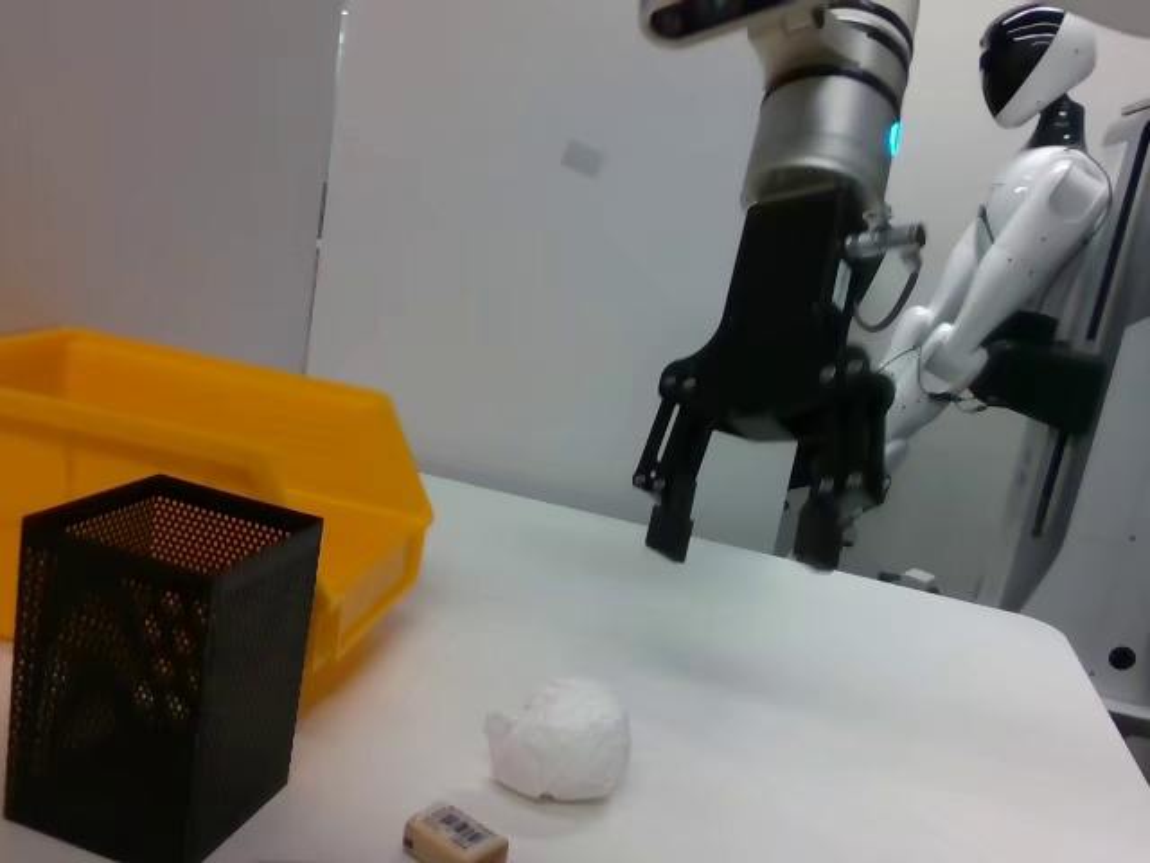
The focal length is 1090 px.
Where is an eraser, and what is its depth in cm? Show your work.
Location: (441, 835)
Endpoints: (405, 833), (496, 833)
Size in the image = 496 - 405 = 91 px
Real size ≈ 3.3 cm
Distance from the camera = focal length · real size / size in the image = 1090 · 3.3 / 91 = 39.5 cm
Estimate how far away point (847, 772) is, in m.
0.512
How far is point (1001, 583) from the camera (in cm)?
217.9
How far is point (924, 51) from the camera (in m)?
2.487
